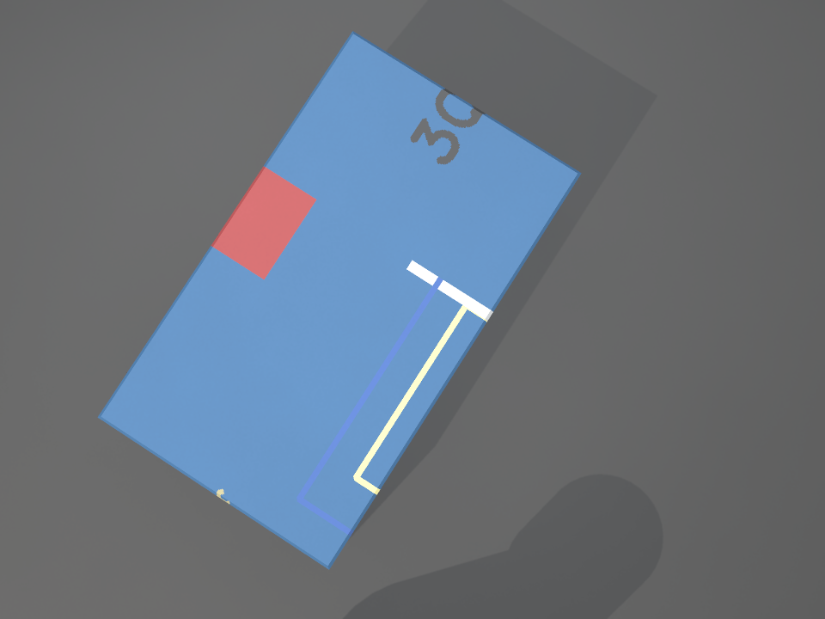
point-to-point distance the spot at pixel (x=244, y=312)–the box at (x=339, y=298): 2.5 cm.
the box at (x=339, y=298) depth: 26.7 cm.
the spot at pixel (x=659, y=378) range from camera: 30.7 cm.
dist the spot at pixel (x=253, y=450) to the spot at pixel (x=352, y=249): 5.7 cm.
estimated depth of the spot at pixel (x=732, y=68): 31.4 cm.
nearer item, the spot at pixel (x=253, y=450) vs the spot at pixel (x=476, y=343): The spot at pixel (x=253, y=450).
the spot at pixel (x=476, y=124) range from camera: 27.1 cm.
